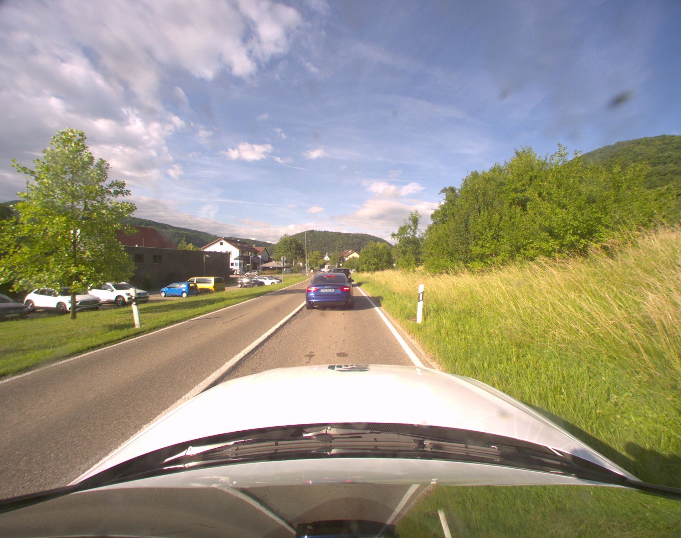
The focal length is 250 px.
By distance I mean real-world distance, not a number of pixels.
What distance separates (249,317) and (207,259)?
4248 cm

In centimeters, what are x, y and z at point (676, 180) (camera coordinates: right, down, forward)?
(5017, -1303, 3863)

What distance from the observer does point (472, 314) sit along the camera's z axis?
6.80 meters

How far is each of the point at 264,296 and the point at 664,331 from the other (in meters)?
14.6

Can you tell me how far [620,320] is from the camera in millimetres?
3476

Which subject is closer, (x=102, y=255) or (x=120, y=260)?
(x=102, y=255)

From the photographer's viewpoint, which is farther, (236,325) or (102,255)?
(102,255)

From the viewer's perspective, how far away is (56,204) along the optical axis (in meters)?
9.77

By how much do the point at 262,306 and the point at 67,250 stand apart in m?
7.92

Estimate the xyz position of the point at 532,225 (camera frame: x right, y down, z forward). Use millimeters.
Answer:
(7238, -1590, 9834)

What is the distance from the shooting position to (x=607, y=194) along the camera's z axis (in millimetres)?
7893

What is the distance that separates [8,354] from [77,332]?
1862 millimetres

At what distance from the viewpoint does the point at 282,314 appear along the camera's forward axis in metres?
8.69

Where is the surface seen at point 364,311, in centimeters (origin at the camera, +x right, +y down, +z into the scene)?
(68, 156, 905)

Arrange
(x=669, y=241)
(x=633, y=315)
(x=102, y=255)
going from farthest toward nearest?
1. (x=102, y=255)
2. (x=669, y=241)
3. (x=633, y=315)

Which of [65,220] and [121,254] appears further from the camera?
[121,254]

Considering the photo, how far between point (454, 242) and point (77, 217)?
17.8 m

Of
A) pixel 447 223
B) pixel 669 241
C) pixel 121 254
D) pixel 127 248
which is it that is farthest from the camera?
pixel 447 223

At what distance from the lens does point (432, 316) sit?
6.77m

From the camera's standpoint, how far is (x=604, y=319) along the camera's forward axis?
3761 millimetres

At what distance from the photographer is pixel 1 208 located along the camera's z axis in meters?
47.9

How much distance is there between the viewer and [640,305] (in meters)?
3.46

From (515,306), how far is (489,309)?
66 centimetres
